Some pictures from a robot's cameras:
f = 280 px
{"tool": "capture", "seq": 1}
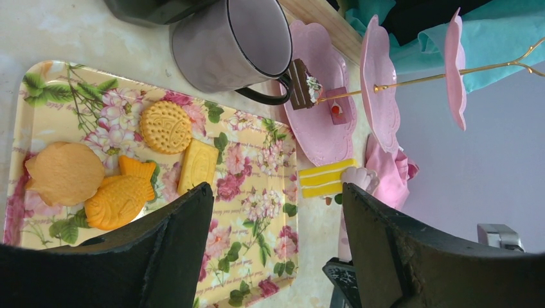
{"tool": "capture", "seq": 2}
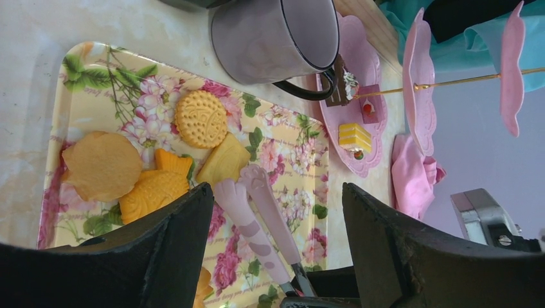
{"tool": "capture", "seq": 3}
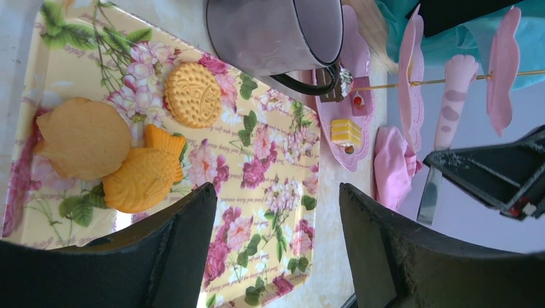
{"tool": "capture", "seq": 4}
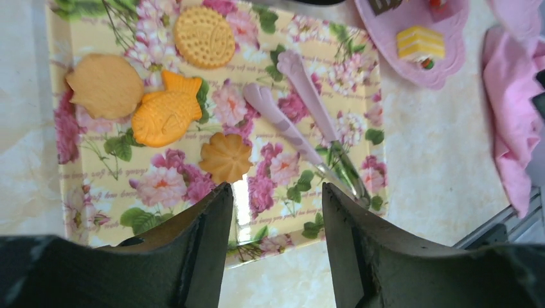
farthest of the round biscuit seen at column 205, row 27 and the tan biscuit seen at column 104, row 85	round biscuit
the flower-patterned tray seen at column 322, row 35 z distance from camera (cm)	28.8
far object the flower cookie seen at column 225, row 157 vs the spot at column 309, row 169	spot at column 309, row 169
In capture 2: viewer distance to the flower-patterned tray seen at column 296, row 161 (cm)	34.1
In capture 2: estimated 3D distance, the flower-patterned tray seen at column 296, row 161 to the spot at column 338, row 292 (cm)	15.3
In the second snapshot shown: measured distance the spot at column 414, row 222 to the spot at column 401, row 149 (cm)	58.6
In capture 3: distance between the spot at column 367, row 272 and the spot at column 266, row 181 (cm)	19.6
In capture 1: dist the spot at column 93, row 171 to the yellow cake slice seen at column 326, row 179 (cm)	21.6
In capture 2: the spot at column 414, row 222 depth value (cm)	9.2
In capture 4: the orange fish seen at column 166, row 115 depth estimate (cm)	18.9
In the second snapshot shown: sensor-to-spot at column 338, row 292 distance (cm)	24.3
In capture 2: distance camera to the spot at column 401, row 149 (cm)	62.7
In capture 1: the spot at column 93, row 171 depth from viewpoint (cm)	18.9
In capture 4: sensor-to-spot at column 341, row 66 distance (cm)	30.4
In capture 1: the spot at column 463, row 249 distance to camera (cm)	6.2
